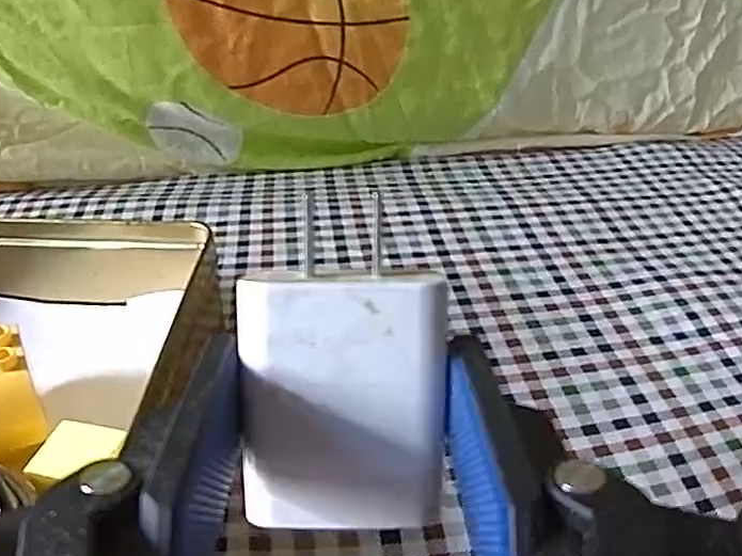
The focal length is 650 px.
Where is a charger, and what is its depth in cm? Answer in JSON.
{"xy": [345, 356], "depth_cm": 10.9}
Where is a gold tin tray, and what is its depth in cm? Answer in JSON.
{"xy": [48, 260], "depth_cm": 29.7}
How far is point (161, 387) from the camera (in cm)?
19.3
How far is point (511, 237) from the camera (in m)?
0.369
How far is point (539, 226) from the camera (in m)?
0.379
